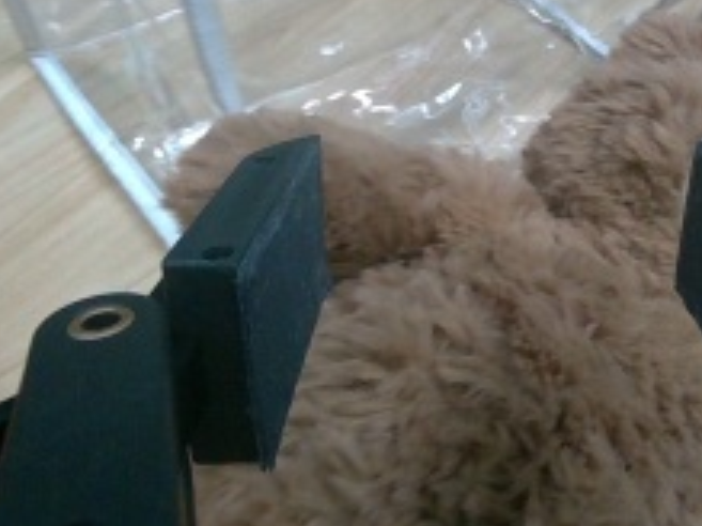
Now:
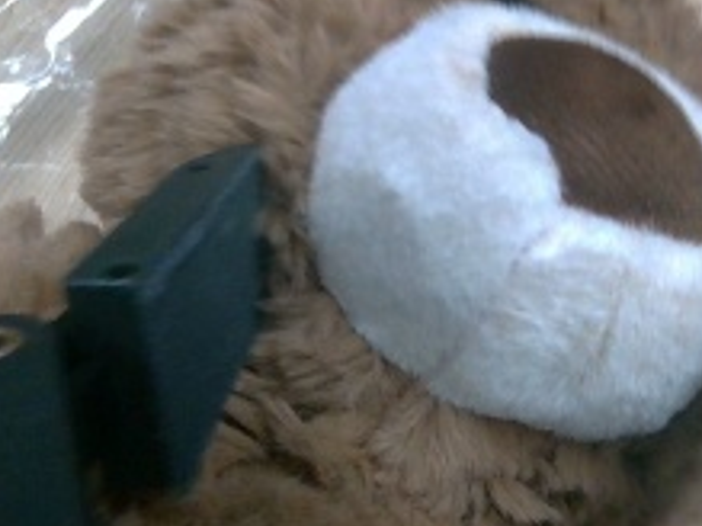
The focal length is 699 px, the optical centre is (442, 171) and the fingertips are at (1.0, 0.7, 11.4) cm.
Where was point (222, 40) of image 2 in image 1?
[643, 102]
